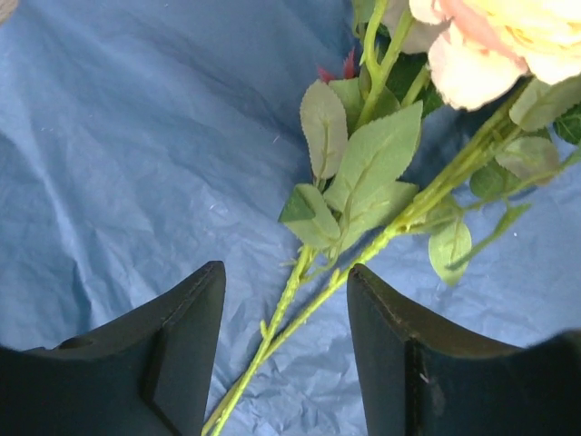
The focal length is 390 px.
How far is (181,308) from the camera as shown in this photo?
0.095 m

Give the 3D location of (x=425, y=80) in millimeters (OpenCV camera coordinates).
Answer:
(48, -49, 139)

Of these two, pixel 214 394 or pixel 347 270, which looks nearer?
pixel 347 270

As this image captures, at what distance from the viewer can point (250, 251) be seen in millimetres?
219

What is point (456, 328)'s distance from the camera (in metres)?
0.083

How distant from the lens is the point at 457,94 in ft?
0.395

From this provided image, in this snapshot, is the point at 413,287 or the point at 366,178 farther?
the point at 413,287

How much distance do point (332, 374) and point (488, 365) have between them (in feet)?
0.729

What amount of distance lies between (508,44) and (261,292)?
17.2cm

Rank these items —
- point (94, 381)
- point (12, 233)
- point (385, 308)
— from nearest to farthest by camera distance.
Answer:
point (94, 381), point (385, 308), point (12, 233)

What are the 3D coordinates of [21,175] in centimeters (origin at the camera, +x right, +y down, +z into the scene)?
(-14.4, -2.3, 20.9)

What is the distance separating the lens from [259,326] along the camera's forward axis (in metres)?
0.244

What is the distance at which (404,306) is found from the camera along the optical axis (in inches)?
3.80

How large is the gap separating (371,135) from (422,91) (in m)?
0.024

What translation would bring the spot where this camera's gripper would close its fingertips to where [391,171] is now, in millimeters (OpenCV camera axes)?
(44, -39, 9)

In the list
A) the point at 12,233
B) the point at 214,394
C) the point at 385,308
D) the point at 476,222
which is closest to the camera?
the point at 385,308

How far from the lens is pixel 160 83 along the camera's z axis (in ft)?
0.593

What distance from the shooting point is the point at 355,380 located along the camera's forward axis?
24.5 cm

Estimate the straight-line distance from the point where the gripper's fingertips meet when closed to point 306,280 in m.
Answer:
0.062

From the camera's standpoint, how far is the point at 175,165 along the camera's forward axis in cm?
20.1

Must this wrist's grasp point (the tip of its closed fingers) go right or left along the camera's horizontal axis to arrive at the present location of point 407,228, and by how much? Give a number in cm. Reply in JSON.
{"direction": "right", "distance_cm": 5.7}

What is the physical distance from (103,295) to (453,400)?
24.9cm

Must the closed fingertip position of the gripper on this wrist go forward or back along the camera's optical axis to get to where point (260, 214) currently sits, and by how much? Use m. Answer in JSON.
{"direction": "forward", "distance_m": 0.057}

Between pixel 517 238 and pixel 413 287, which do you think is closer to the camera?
pixel 517 238

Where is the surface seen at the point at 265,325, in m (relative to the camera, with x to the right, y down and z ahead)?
(-0.015, 0.065, 0.236)

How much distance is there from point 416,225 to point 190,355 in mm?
121

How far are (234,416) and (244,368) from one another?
57 millimetres
